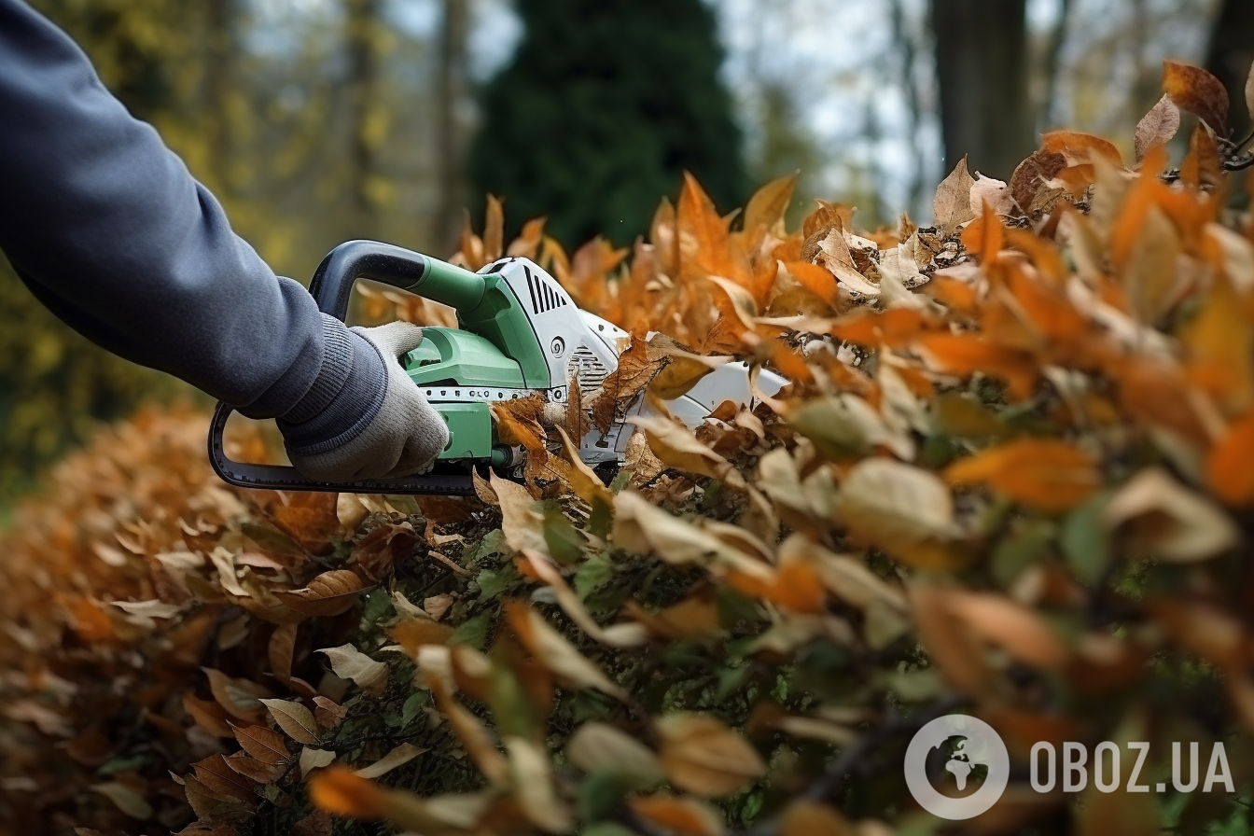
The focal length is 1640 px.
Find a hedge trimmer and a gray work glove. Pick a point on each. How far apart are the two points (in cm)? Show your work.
Hedge trimmer: pixel (485, 366), depth ≈ 117.4 cm
Gray work glove: pixel (380, 431), depth ≈ 106.0 cm
Gap across the image ≈ 7.4 cm
Depth gap = 117.4 - 106.0 = 11.4 cm
Total distance = √(gap across the image² + depth gap²) = √(7.4² + 11.4²) = 13.6 cm
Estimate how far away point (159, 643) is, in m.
1.23
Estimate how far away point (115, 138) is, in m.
0.96
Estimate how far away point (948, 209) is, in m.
1.05
